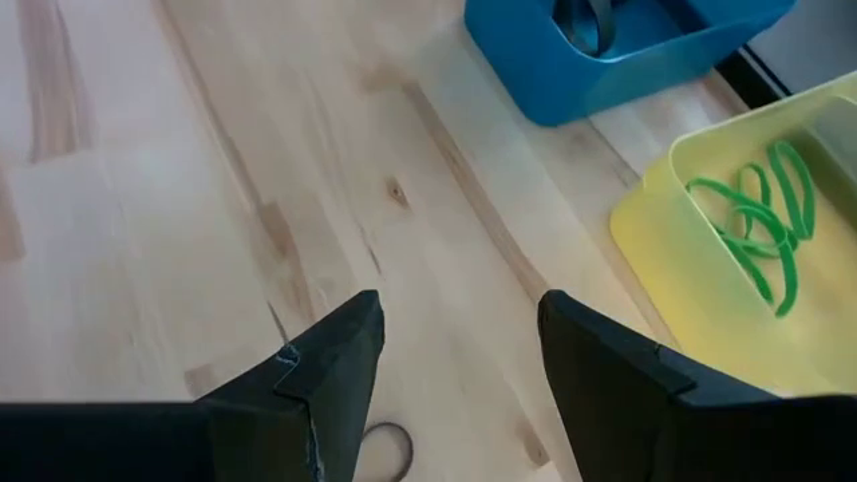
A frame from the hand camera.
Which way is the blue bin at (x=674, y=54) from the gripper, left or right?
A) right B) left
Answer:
A)
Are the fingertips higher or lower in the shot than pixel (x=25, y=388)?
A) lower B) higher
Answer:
B)
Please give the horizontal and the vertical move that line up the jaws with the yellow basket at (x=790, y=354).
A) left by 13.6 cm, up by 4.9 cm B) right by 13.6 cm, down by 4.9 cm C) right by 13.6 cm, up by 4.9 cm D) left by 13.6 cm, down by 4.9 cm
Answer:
B)
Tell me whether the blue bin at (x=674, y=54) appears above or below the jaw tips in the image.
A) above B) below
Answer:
A)
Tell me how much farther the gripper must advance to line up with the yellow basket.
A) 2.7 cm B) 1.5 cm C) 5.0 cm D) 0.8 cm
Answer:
C)
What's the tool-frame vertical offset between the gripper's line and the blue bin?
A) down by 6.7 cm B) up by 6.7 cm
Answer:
B)
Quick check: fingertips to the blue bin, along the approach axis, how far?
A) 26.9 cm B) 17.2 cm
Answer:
B)
